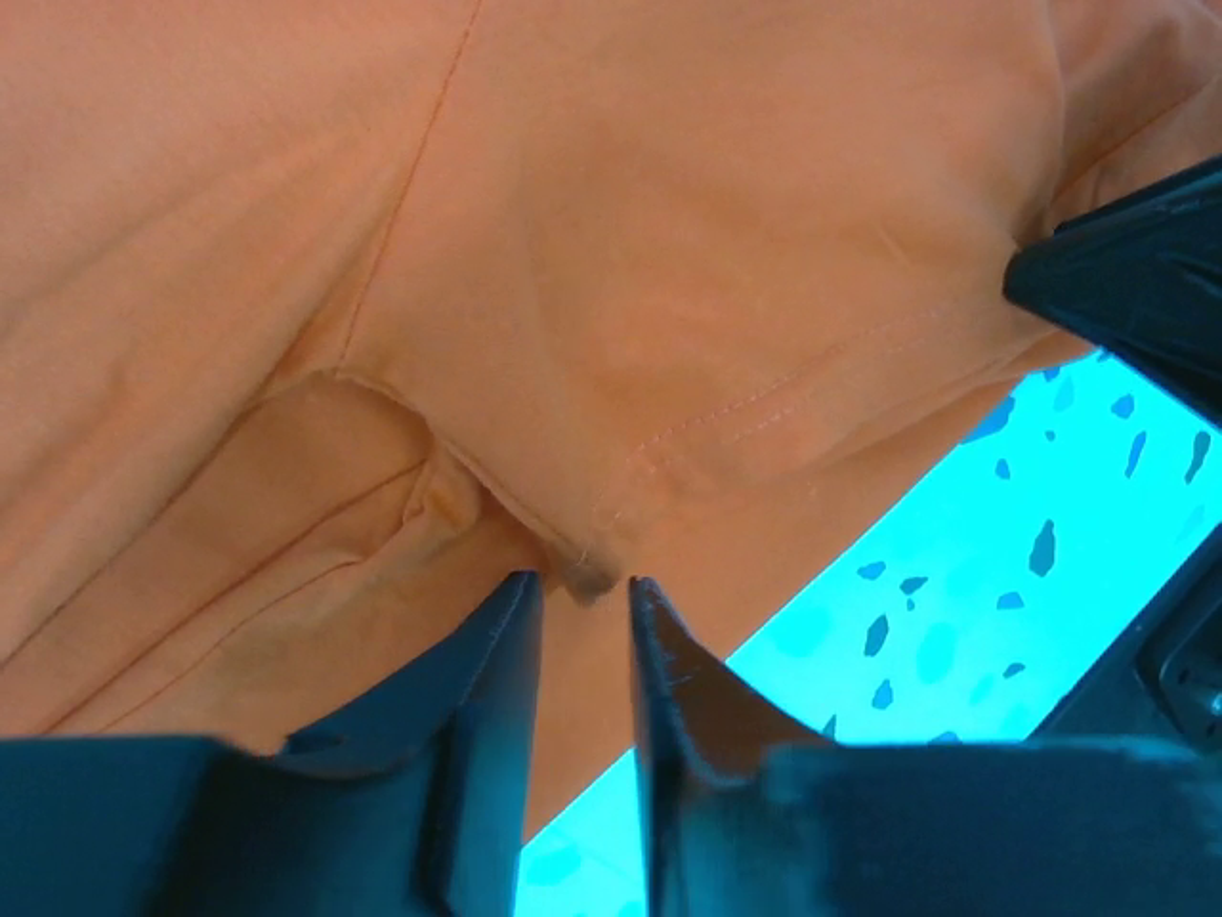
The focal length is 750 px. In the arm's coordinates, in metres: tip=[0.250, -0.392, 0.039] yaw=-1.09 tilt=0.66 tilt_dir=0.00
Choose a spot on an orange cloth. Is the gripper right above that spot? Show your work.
Orange cloth: at (405, 300)
Going straight down, the gripper lands at: (569, 570)
Error right in the image ≈ -0.029 m
Error up in the image ≈ 0.056 m
Image right, in the arm's axes = (cos(yaw), sin(yaw)) = (cos(-1.09), sin(-1.09)) = (0.462, -0.887)
Image up, in the arm's axes = (-sin(yaw), cos(yaw)) = (0.887, 0.462)
Move = error right · image right + error up · image up = -0.029 · (0.462, -0.887) + 0.056 · (0.887, 0.462) = (0.036, 0.052) m
New position = tip + move = (0.250, -0.392) + (0.036, 0.052) = (0.286, -0.340) m
Distance to move = √(0.036² + 0.052²) = 0.063 m
Lined up (within 0.02 m)? 0.063 ≥ 0.02, so no
